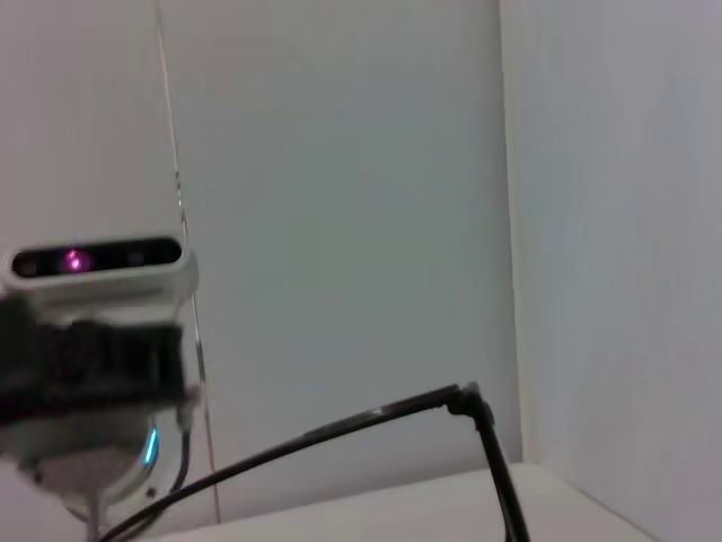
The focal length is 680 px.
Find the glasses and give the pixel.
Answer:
(465,395)

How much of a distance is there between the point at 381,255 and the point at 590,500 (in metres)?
0.348

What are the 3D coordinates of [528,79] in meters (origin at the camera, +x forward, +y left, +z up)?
(0.771, -0.179, 0.217)

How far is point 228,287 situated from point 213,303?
0.024 metres

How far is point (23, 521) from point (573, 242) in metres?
0.646

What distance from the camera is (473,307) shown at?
0.846 metres

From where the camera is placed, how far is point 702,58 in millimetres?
542

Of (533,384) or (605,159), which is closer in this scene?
(605,159)

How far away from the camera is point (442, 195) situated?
822mm

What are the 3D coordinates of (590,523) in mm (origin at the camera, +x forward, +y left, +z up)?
(675, -217, -245)

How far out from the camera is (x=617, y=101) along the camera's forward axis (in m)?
0.637

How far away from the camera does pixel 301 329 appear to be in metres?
0.788

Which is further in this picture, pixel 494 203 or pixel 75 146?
pixel 494 203

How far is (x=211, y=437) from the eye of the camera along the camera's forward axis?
77.5 cm

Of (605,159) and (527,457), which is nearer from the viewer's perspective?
(605,159)

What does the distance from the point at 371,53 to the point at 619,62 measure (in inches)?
10.90

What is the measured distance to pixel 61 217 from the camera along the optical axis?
70.1 cm

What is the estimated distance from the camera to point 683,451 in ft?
1.922
